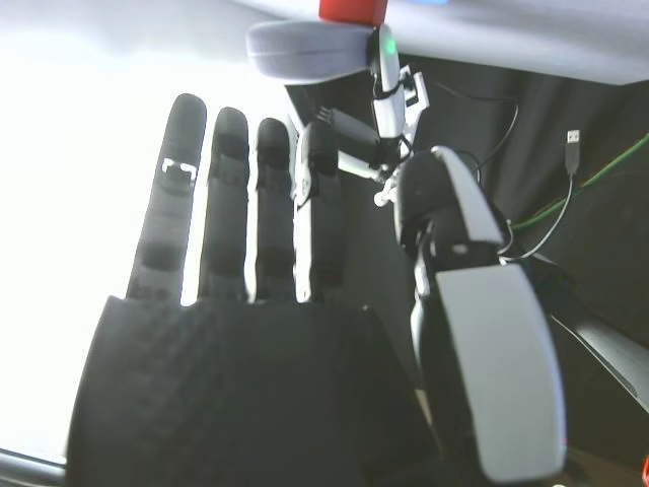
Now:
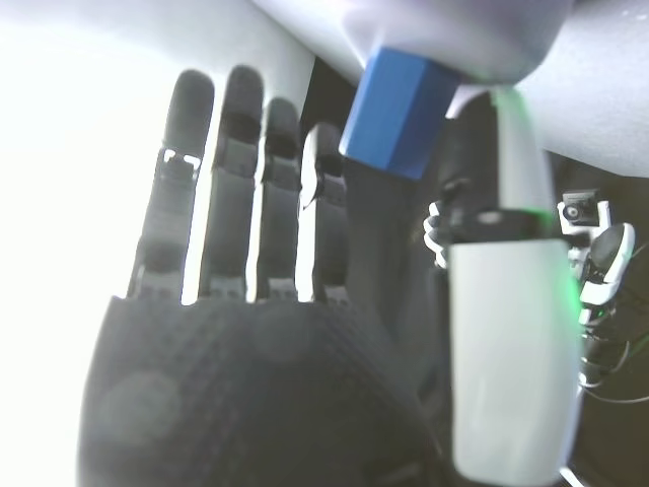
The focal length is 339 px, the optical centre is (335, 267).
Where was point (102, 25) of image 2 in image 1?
[162, 48]
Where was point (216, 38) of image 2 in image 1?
[233, 38]
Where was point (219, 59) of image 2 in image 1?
[237, 53]
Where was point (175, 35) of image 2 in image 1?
[205, 43]
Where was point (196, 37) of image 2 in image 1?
[219, 41]
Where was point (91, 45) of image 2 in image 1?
[157, 61]
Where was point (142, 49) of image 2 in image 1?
[186, 57]
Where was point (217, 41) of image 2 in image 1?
[234, 40]
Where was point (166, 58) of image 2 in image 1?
[202, 60]
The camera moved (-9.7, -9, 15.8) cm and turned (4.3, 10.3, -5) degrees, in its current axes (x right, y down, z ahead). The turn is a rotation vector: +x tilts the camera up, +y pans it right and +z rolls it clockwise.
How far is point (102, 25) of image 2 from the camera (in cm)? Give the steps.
In image 1: (162, 48)
Lens distortion: too large to triangulate
Depth by eye: about 27.7 cm
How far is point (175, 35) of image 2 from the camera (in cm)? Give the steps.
In image 1: (205, 43)
Lens distortion: too large to triangulate
Depth by eye: about 33.1 cm
